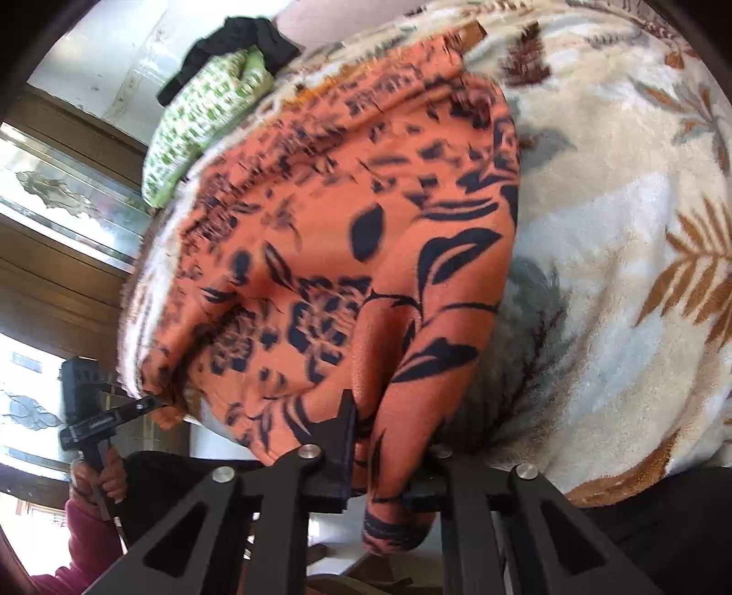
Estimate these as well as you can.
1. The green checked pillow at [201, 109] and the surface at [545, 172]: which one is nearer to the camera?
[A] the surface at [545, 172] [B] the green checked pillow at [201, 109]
A
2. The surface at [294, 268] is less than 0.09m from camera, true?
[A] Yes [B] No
B
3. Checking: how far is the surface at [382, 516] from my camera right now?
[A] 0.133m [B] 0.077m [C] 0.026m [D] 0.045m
B
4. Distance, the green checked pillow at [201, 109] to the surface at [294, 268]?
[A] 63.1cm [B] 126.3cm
A
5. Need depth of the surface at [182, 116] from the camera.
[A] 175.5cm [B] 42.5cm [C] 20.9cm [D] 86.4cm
B
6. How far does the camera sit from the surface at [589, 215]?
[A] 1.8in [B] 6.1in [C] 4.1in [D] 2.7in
C
